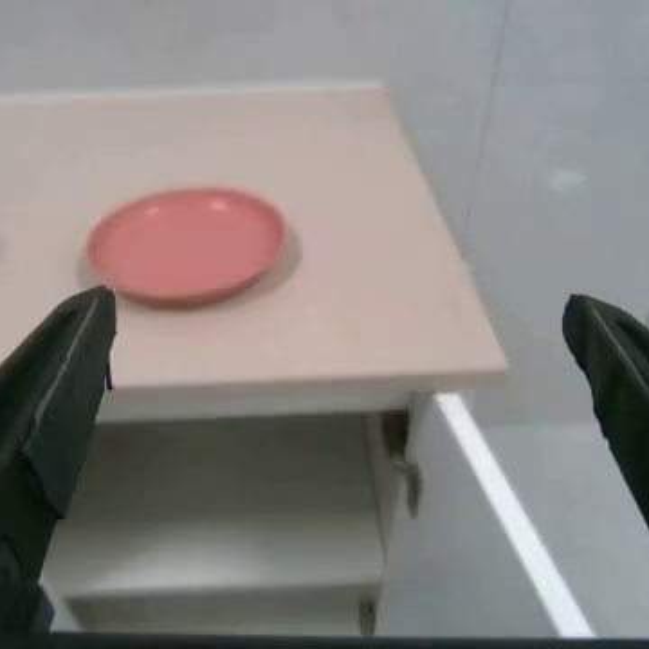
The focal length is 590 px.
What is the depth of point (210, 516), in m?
0.757
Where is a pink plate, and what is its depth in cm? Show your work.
Location: (184, 246)
Opposite edges: (87, 253), (285, 241)
Size in pixels = sqrt((285 - 87)^2 + (253 - 241)^2) = 198 px
Physical size ≈ 17.2 cm
Depth = focal length * physical size / size in pixels = 590 * 17.2 / 198 = 51.3 cm
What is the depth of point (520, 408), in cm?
137.2
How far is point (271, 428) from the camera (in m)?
0.850
